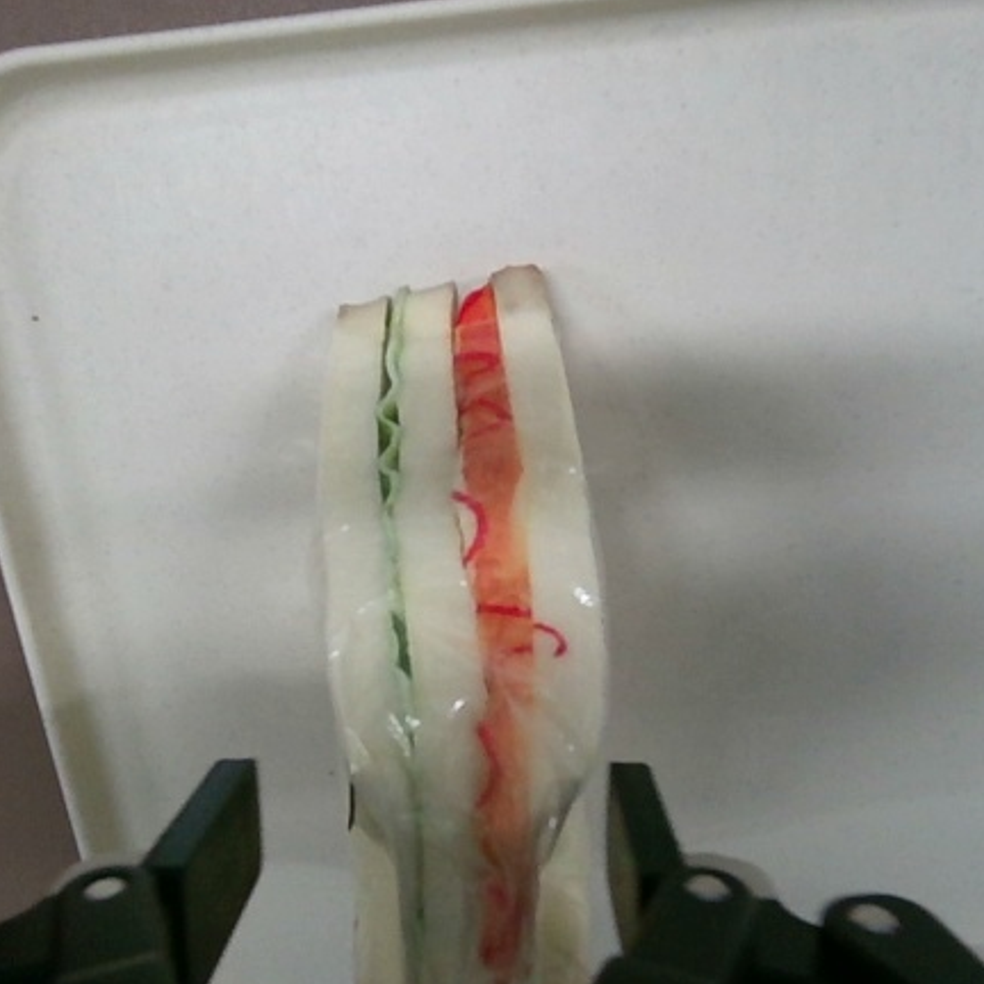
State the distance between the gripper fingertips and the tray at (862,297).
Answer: Around 142 millimetres to the tray at (862,297).
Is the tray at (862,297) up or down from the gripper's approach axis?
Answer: In gripper coordinates, pointing straight at the tray at (862,297) requires the gripper to move up.
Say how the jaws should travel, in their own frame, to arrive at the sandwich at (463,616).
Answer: Move the gripper 5 millimetres right, 36 millimetres up and 5 millimetres back.
